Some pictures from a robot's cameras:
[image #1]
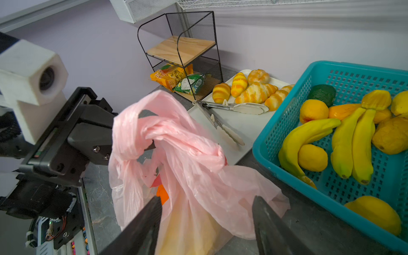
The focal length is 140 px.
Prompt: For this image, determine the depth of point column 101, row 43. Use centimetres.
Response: 56.7

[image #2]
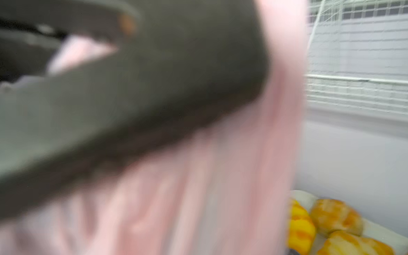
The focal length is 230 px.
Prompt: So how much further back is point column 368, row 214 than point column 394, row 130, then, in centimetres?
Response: 7.2

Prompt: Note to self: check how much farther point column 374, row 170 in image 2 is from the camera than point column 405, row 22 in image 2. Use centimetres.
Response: 10.8

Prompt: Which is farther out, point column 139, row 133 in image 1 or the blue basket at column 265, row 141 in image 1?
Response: blue basket at column 265, row 141 in image 1

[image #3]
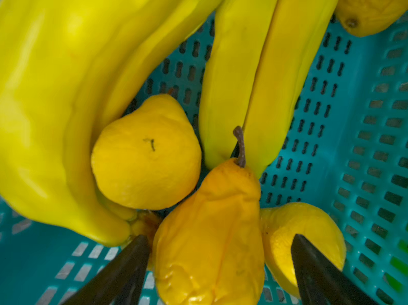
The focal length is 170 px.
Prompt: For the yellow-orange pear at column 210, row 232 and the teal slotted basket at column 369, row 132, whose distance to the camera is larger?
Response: teal slotted basket

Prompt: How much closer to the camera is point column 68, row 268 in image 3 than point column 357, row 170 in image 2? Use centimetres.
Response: 39.4

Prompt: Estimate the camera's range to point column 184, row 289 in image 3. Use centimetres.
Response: 8.1

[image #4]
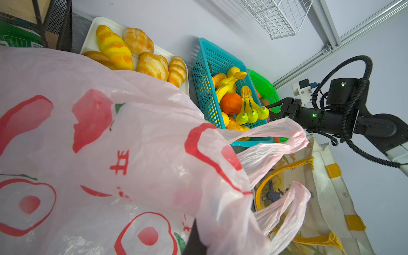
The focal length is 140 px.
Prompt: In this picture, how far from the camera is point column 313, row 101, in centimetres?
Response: 39.6

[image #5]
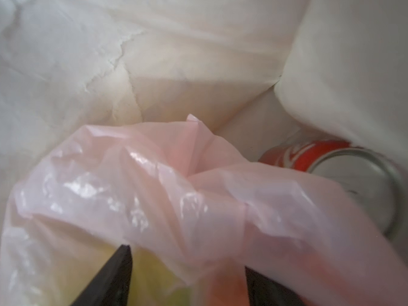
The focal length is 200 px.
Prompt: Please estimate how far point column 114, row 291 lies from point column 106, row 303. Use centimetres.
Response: 0.7

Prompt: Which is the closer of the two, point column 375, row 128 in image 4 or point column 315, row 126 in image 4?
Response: point column 375, row 128 in image 4

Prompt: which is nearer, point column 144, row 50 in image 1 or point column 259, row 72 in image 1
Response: point column 259, row 72 in image 1

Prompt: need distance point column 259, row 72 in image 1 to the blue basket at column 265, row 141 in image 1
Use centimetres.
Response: 32.0

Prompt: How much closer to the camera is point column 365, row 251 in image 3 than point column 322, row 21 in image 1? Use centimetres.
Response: 27.5

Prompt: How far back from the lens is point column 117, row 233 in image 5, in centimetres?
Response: 10.1

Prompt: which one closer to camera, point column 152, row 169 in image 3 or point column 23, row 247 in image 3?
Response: point column 152, row 169 in image 3

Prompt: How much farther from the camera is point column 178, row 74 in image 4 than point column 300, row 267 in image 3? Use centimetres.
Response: 35.0

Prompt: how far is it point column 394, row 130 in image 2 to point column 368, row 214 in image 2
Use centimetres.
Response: 17.2

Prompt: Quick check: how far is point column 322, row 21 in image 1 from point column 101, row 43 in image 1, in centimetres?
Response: 75.2

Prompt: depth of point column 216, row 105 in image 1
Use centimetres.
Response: 50.7

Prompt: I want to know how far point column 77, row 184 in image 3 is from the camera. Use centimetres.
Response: 8.3

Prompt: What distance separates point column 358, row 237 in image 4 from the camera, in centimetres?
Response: 36.4

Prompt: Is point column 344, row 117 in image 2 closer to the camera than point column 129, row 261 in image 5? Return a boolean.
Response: false

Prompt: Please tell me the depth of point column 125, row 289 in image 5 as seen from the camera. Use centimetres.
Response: 8.7

